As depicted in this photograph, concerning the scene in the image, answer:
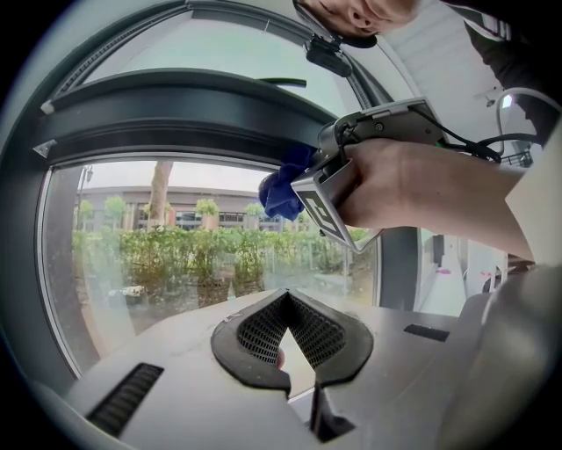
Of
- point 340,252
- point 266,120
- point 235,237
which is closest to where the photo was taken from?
point 266,120

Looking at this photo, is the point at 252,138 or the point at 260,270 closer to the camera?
the point at 252,138

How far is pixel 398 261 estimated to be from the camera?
321 millimetres

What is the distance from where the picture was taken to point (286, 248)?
0.908ft

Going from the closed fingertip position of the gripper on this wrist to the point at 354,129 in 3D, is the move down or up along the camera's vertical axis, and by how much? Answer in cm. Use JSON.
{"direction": "up", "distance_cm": 15.2}

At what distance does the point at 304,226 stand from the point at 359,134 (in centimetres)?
21.0

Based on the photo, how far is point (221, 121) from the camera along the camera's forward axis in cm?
13.9

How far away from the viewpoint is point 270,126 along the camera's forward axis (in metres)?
0.163

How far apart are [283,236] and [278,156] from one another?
0.510 ft

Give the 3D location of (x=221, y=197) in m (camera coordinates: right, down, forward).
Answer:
(-0.113, -0.050, 0.225)

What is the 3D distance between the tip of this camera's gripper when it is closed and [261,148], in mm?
206

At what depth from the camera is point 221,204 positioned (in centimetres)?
22.5

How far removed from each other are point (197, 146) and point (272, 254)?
0.766 feet

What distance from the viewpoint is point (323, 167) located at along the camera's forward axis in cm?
11.0

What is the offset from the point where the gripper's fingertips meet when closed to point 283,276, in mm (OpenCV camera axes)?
(-9, 57, 162)

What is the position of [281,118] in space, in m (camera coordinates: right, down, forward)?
(-0.004, -0.163, 0.170)

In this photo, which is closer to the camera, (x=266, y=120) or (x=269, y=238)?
(x=266, y=120)

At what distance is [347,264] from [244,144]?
1.212 ft

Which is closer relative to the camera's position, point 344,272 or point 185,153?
point 185,153

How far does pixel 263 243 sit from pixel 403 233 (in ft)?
1.288

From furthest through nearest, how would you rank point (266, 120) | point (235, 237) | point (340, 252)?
1. point (340, 252)
2. point (235, 237)
3. point (266, 120)

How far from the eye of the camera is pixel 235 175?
232 millimetres

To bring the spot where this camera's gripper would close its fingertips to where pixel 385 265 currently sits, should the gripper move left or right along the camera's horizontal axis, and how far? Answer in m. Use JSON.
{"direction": "right", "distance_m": 0.319}

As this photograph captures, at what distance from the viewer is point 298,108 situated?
177 millimetres

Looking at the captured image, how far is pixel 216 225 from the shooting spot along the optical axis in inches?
8.79

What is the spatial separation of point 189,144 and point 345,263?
1.399 ft

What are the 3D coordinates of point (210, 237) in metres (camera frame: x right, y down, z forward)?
(-0.131, 0.023, 0.219)
